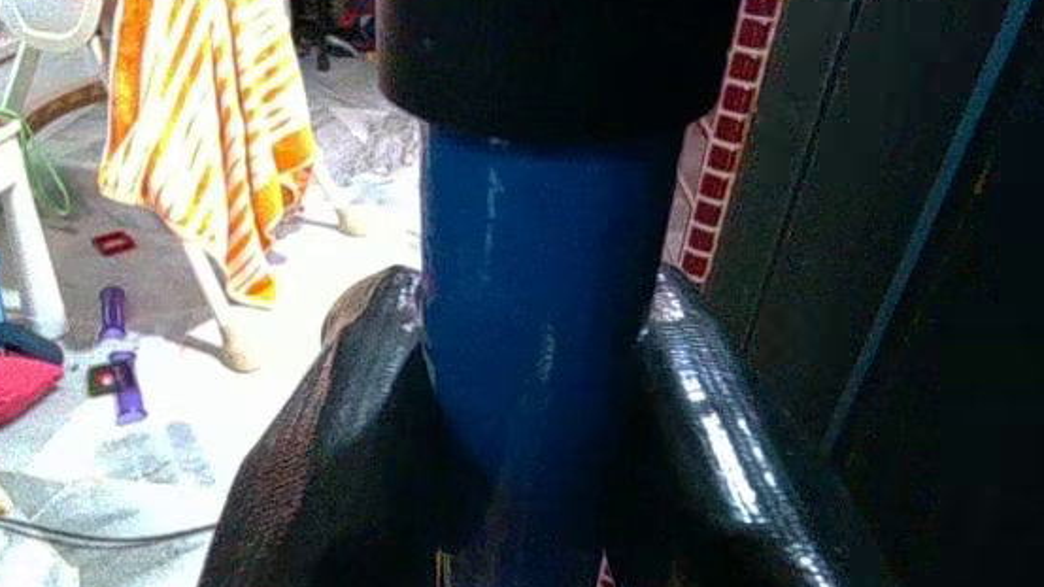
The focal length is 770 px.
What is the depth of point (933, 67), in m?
0.428
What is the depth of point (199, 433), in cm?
119.1
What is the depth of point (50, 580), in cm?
96.5
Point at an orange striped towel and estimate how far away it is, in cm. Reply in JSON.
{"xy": [214, 85], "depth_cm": 126.1}
